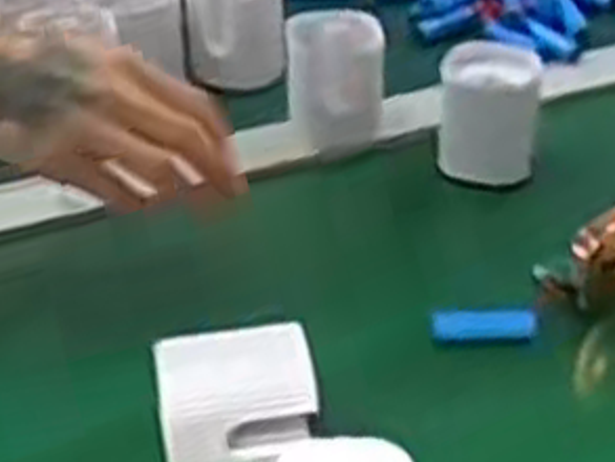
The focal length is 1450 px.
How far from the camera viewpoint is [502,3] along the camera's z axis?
102.9 cm

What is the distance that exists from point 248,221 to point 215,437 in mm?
258

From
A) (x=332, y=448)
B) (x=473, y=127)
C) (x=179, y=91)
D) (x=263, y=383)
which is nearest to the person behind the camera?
(x=332, y=448)

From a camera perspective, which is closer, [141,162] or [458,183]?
[141,162]

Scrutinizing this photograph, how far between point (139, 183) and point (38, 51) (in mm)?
79

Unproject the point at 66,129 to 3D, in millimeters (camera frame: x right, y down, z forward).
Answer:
(-113, -48, 701)

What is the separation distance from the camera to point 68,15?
34.85 inches

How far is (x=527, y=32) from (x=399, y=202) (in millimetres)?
186

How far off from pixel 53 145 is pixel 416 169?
24.8 cm

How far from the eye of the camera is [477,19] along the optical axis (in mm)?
1017

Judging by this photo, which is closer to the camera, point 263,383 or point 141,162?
point 263,383

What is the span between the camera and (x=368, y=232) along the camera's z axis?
0.87m

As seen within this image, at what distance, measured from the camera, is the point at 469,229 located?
900mm

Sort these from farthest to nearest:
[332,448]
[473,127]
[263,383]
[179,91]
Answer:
[473,127] > [179,91] > [263,383] > [332,448]

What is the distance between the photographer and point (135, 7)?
2.971 feet

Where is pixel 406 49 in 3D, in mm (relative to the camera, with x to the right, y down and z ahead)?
(68, -125, 1004)

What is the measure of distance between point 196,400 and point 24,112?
17.2 centimetres

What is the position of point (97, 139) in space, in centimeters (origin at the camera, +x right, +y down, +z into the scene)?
(-10.0, -4.3, 70.7)

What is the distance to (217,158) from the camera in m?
0.73

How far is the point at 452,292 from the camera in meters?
0.90

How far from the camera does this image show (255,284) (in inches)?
34.27

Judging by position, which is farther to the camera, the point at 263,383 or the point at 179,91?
the point at 179,91

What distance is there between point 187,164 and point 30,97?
81 millimetres
